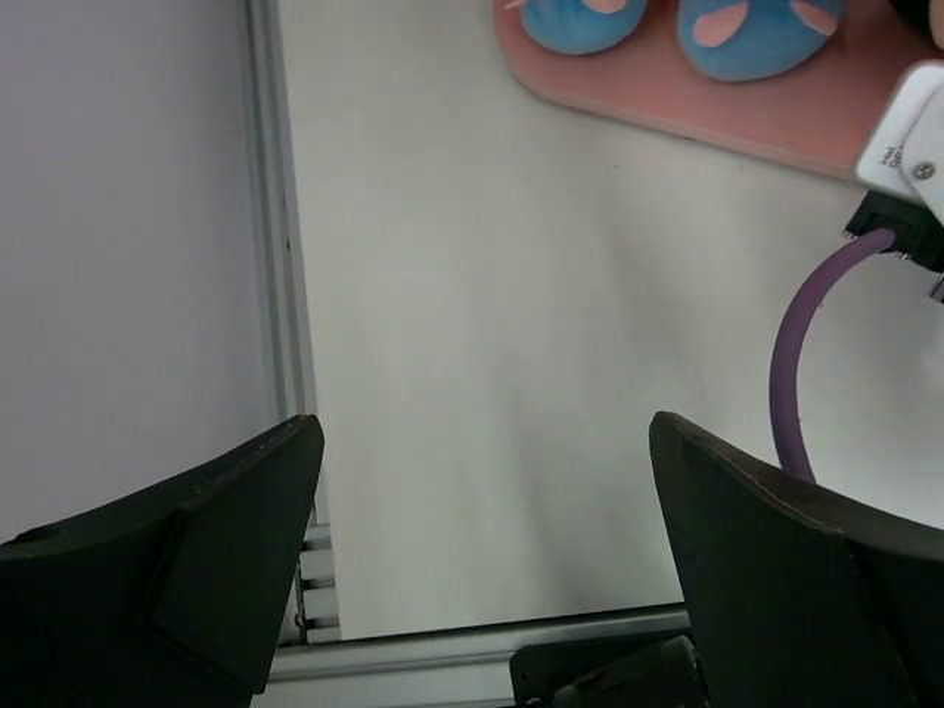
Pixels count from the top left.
Robot, how far are your fingertips from the blue toy at (735, 40), in centimetres? Just the number. -> 31.3
